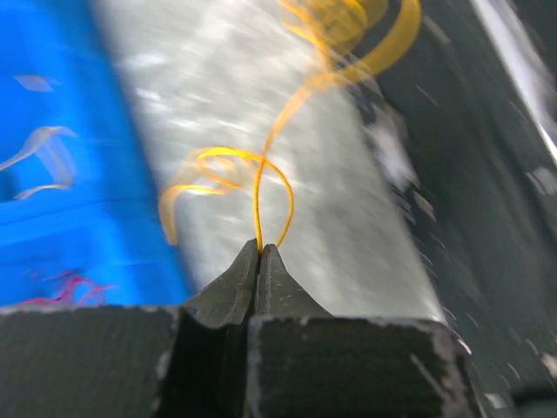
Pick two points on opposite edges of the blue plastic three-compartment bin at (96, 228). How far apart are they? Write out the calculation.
Actual size ≈ 21.3 cm
Opposite edges: (94, 24), (94, 281)
Apparent size = 281 − 24 = 257 px
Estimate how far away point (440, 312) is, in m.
0.162
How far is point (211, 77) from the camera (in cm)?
22.8
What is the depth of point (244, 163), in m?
0.218
